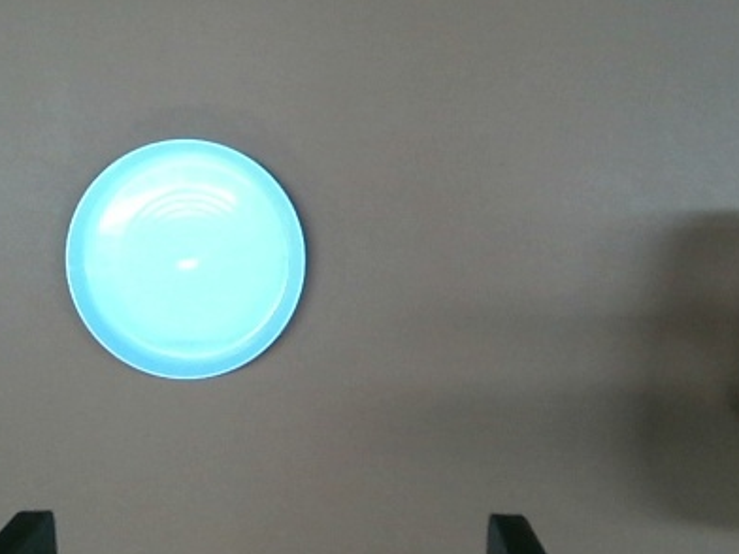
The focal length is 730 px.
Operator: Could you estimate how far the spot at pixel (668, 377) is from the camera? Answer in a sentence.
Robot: The estimated depth of the spot at pixel (668, 377) from the camera is 23.8 inches.
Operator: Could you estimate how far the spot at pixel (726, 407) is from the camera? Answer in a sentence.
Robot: The estimated depth of the spot at pixel (726, 407) from the camera is 23.9 inches.
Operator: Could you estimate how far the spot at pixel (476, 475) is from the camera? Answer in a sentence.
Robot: The estimated depth of the spot at pixel (476, 475) from the camera is 23.5 inches.
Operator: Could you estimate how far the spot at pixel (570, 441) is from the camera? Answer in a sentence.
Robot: The estimated depth of the spot at pixel (570, 441) from the camera is 23.6 inches.
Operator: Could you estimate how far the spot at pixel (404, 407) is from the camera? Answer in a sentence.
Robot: The estimated depth of the spot at pixel (404, 407) from the camera is 23.2 inches.
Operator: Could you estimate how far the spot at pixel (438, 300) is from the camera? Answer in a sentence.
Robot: The estimated depth of the spot at pixel (438, 300) from the camera is 23.2 inches.
